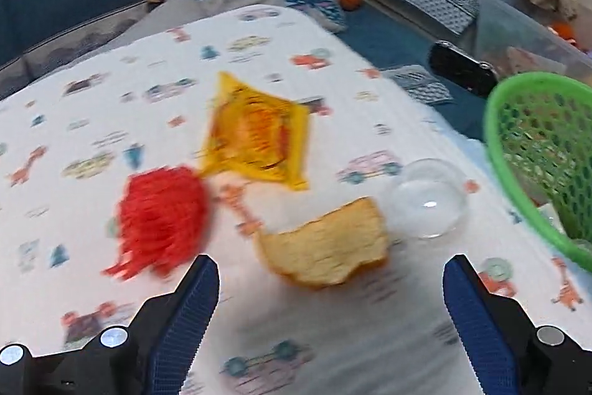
Prompt: How far would I have to move to get from the blue sofa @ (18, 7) to the yellow snack packet @ (261, 131) in a straight line, in metres? Tell me briefly.
Response: Around 1.068m, point to point.

Prompt: Which would the camera see as farther away: the blue sofa or the patterned tablecloth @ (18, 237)? Answer in a sentence.
Response: The blue sofa lies farther out.

Prompt: In this image, is the yellow snack packet narrower than 0.17m? Yes or no?
Response: Yes.

Prompt: Hey, which is nearer the camera, the yellow snack packet or the red fringed tuft? Answer in a sentence.
Response: The red fringed tuft is in front.

